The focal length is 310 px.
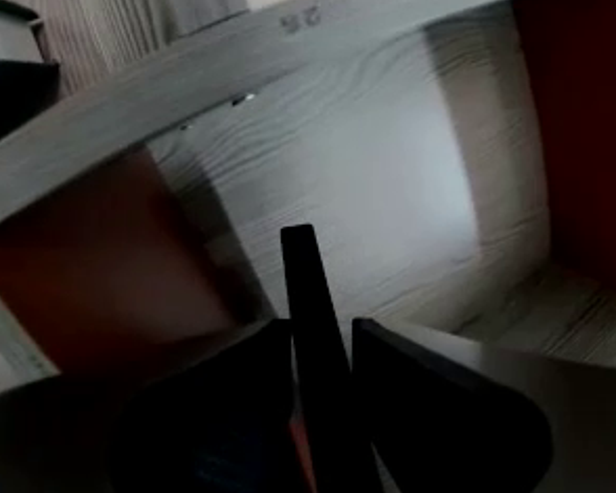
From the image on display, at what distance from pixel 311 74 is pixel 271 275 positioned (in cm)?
12.2

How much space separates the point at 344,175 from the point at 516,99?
14.4cm

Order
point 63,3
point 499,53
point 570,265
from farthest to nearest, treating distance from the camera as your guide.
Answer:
point 570,265
point 499,53
point 63,3

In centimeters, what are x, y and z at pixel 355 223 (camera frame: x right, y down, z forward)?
(2.9, -1.4, 19.6)

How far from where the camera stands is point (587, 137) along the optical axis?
6.40 inches

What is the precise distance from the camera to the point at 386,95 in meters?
0.17

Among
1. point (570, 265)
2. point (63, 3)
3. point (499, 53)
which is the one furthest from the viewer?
point (570, 265)

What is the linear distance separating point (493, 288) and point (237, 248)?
21.1cm

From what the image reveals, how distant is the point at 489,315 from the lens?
24.9 cm

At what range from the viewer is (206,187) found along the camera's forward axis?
0.17 m

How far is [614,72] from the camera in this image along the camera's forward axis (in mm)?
118

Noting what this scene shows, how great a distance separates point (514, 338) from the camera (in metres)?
0.22

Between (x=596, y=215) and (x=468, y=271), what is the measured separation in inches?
4.37

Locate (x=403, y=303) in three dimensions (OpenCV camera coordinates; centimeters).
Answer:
(6.9, 4.3, 23.0)

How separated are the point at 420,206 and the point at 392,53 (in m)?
0.10

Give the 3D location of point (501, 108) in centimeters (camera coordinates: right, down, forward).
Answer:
(13.8, -9.3, 18.5)

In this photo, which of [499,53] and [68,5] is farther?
[499,53]

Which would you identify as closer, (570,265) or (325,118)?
(325,118)

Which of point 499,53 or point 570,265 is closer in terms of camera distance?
point 499,53

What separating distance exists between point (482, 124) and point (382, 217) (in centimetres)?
9.7

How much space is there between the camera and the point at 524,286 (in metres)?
0.25

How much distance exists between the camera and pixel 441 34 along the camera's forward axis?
0.509 ft

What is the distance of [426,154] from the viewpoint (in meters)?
0.19
